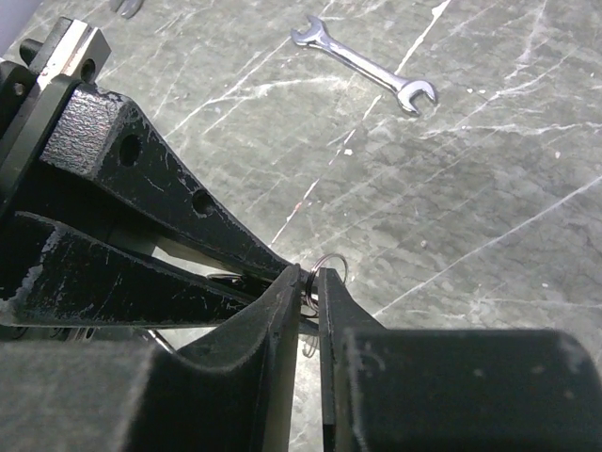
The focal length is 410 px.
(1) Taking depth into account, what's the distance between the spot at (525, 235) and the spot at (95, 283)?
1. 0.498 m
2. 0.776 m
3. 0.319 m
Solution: 3.
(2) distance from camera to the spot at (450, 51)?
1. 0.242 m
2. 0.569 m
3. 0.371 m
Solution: 3.
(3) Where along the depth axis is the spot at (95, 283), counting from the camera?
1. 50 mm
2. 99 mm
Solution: 2.
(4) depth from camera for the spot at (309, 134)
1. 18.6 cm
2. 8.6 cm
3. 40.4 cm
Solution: 3.
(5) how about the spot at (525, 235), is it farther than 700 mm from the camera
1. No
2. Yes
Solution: 1.
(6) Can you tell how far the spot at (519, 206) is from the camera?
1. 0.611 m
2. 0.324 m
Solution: 2.
